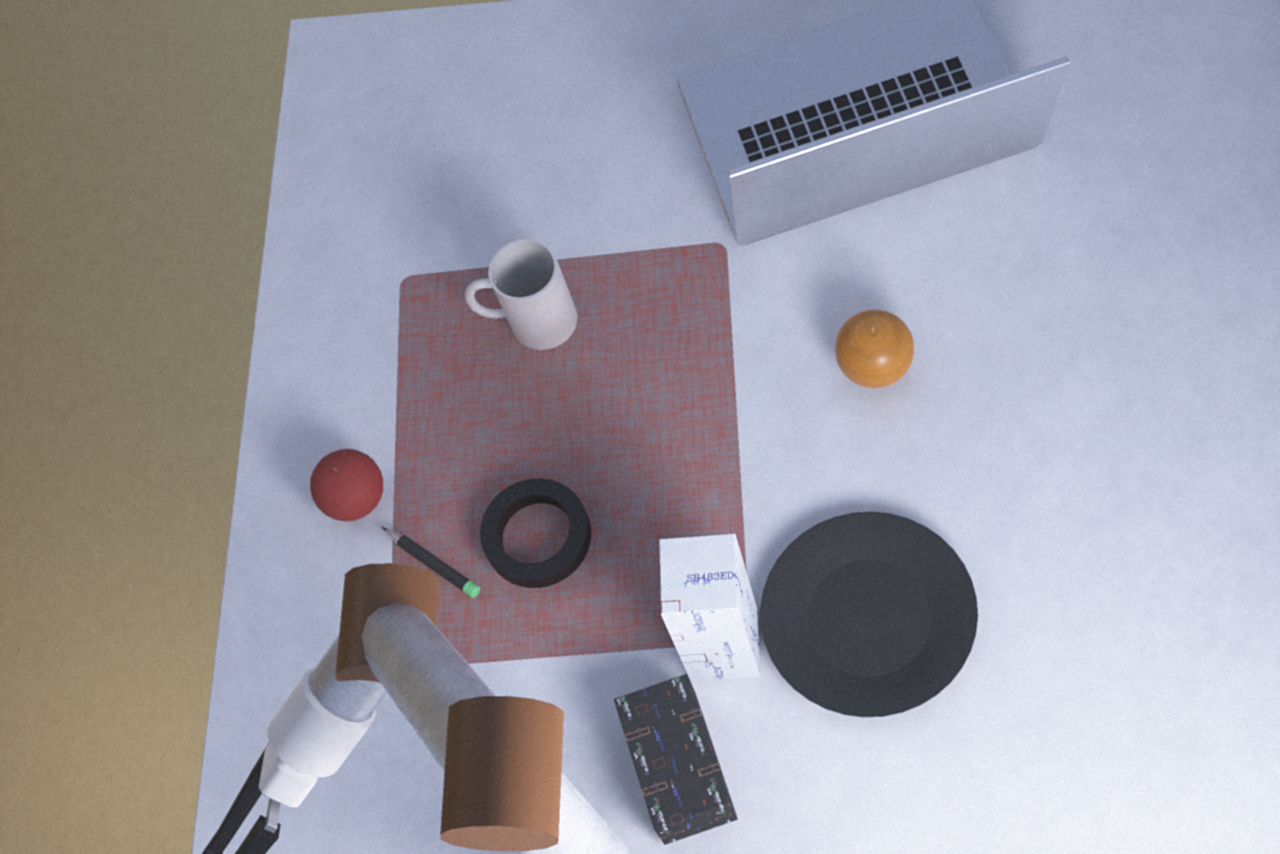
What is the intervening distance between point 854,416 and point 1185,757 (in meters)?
0.475

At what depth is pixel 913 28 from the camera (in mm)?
2085

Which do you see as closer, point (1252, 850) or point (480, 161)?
point (1252, 850)

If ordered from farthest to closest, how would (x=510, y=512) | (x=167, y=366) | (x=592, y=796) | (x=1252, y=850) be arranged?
(x=167, y=366) > (x=510, y=512) > (x=592, y=796) > (x=1252, y=850)

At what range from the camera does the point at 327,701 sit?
134.7cm

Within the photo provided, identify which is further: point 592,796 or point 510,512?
point 510,512

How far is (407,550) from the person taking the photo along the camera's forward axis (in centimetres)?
190.8

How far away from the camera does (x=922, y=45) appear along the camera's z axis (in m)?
2.073

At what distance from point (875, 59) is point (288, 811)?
104.7cm

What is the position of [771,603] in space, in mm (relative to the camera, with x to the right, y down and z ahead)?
(131, 176, 1815)

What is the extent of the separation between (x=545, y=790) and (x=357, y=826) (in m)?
0.790

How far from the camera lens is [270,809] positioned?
1374mm

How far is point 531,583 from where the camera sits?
73.53 inches

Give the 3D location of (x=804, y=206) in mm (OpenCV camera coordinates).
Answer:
(176, -236, 1950)

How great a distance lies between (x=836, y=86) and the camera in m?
2.068

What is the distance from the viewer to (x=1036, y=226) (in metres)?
1.967

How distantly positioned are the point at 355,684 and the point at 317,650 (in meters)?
0.568
